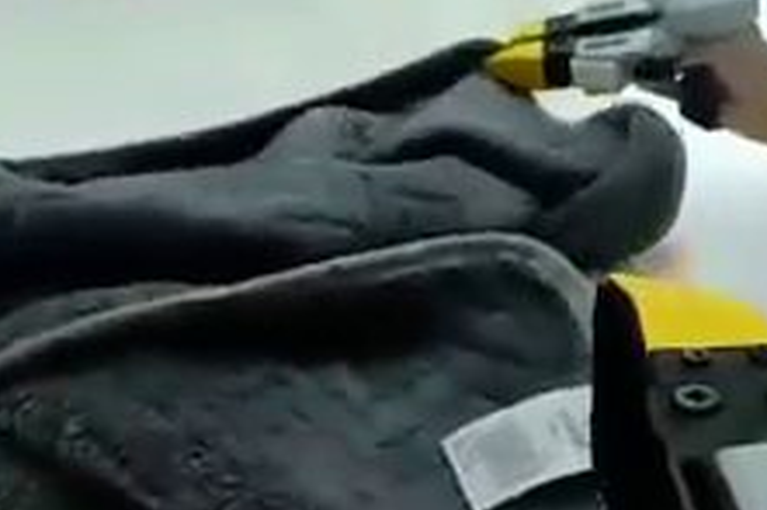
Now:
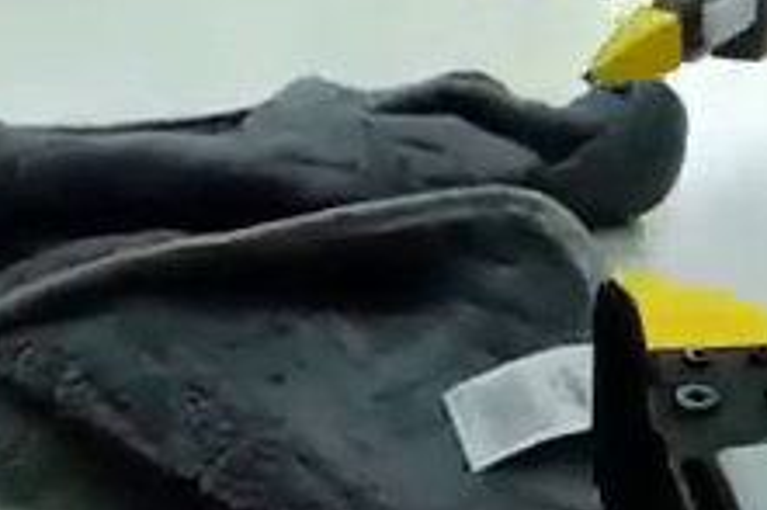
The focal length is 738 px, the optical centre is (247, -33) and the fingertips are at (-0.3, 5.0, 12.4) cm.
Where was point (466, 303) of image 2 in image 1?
[462, 349]
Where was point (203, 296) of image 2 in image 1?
[201, 350]
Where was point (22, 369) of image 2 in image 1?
[21, 421]
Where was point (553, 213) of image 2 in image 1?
[546, 258]
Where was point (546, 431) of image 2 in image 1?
[546, 473]
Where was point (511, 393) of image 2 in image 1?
[510, 437]
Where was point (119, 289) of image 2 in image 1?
[118, 343]
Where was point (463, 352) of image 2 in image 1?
[460, 397]
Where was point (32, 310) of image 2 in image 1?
[31, 363]
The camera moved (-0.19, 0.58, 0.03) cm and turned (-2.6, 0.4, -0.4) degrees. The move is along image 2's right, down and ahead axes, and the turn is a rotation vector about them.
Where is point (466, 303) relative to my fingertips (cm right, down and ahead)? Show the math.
In image 1: (462, 349)
Lens distortion: too large to triangulate
Estimated depth ~ 19.1 cm
Right of the camera ~ 6.3 cm
Down from the camera ~ 9.7 cm
Offset = (right, down, depth) - fingertips = (6.3, 9.7, 19.1) - (-0.3, 5.0, 12.4) = (6.6, 4.7, 6.7) cm
Between the fingers? no
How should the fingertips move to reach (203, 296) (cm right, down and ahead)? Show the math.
In image 1: (201, 350)
Lens distortion: too large to triangulate
Estimated depth ~ 17.8 cm
Right of the camera ~ -1.2 cm
Down from the camera ~ 8.6 cm
Offset = (right, down, depth) - fingertips = (-1.2, 8.6, 17.8) - (-0.3, 5.0, 12.4) = (-0.9, 3.6, 5.4) cm
Between the fingers? no
